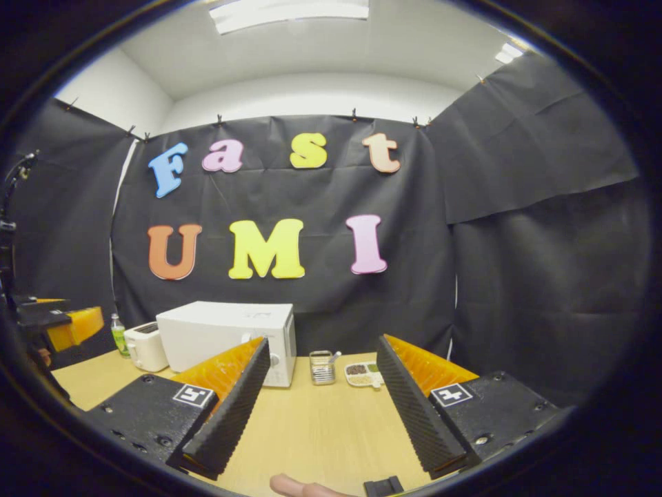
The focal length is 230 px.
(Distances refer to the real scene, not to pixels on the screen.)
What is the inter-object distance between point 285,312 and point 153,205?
942mm

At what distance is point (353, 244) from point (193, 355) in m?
0.79

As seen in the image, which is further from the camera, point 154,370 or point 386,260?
point 386,260

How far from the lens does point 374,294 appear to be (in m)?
0.96

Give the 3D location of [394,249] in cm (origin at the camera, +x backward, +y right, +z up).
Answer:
(-99.5, 29.4, -0.5)

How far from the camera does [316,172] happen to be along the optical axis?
1.02 metres

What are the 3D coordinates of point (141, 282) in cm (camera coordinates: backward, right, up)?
(-79.0, -95.1, -19.0)

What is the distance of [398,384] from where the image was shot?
9.5cm

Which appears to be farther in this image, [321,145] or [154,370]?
[321,145]

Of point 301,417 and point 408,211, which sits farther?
point 408,211

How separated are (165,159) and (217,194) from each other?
468 mm

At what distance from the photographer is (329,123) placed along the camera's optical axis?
3.455ft

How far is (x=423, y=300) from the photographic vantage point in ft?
3.15

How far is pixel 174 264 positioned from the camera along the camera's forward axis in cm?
85.8

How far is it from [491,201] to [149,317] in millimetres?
1714

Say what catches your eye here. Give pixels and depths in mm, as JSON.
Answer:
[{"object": "microwave oven", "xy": [227, 335], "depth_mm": 499}]

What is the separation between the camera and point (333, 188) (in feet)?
3.35

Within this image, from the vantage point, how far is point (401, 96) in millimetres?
1181
